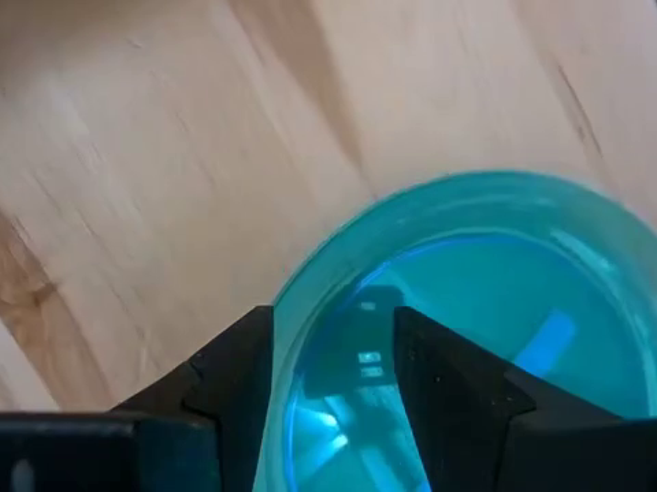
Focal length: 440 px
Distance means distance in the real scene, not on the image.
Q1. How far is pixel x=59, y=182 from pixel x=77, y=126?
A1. 0.015m.

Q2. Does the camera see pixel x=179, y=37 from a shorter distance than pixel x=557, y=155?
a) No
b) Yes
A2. b) Yes

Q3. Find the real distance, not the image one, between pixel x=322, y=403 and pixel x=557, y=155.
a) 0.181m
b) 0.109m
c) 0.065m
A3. b) 0.109m

